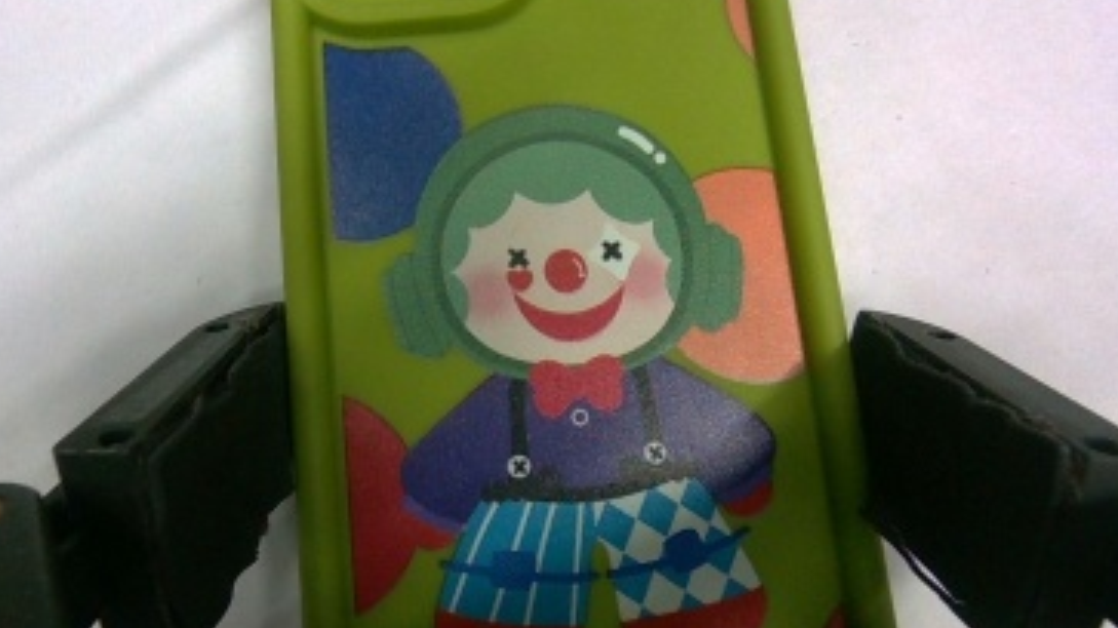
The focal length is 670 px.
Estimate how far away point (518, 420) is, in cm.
8.9
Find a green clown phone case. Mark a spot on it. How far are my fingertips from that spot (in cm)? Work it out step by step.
Where the fingertips would meet: at (562, 368), depth ≈ 11.4 cm
Green clown phone case: at (580, 469), depth ≈ 8.8 cm
Ahead = object depth - fingertip depth = 8.8 - 11.4 = -2.6 cm
Right of the fingertips ≈ 0.0 cm
Down from the fingertips ≈ 1.2 cm
Straight-line distance = sqrt(ahead^2 + right^2 + down^2) = sqrt((-2.6)^2 + 0.0^2 + 1.2^2) = 2.9 cm
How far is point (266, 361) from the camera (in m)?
0.08
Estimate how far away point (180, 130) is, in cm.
10.6
